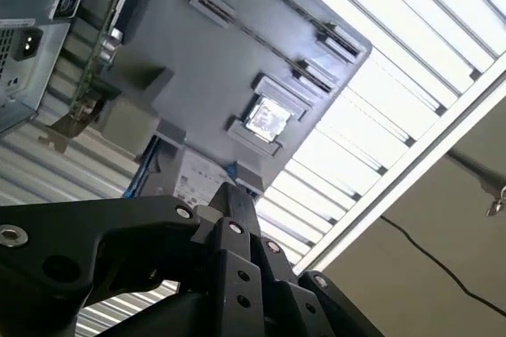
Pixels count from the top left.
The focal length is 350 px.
Can I get the width of the processor chip at column 268, row 119? 3.6 centimetres
Where along the depth axis is the processor chip at column 268, row 119, counting from the camera? 33.4 centimetres
